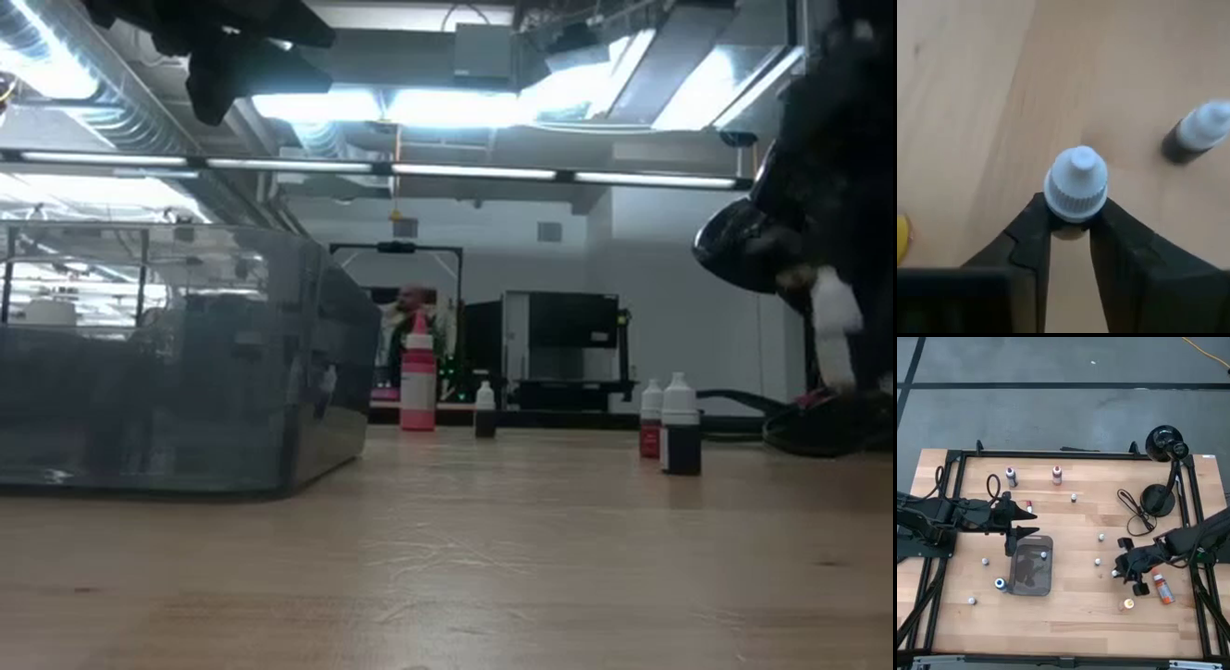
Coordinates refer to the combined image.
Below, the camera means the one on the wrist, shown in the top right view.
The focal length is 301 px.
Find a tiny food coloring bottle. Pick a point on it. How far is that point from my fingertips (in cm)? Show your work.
Where the fingertips would meet: pixel (1069, 217), depth ≈ 10.9 cm
Tiny food coloring bottle: pixel (1075, 189), depth ≈ 7.8 cm
Ahead = object depth − fingertip depth = 7.8 − 10.9 = -3.1 cm
Right of the fingertips ≈ -0.1 cm
Down from the fingertips ≈ -1.3 cm
Distance = √(ahead² + right² + down²) = √((-3.1)² + (-0.1)² + (-1.3)²) = 3.4 cm
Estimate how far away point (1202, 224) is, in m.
0.15
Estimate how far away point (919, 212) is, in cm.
16.0
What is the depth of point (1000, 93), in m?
0.18
